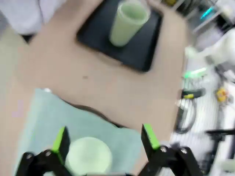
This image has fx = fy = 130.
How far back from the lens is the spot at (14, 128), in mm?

That's 324 millimeters.

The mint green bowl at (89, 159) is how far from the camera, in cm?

Its depth is about 31.5 centimeters.

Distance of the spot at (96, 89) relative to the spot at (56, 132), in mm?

It's about 183 millimeters.

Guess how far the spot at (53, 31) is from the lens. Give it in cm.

Its depth is about 41.9 centimeters.

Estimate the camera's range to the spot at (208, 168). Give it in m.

Roughly 0.561 meters.

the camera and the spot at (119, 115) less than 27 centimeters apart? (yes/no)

no

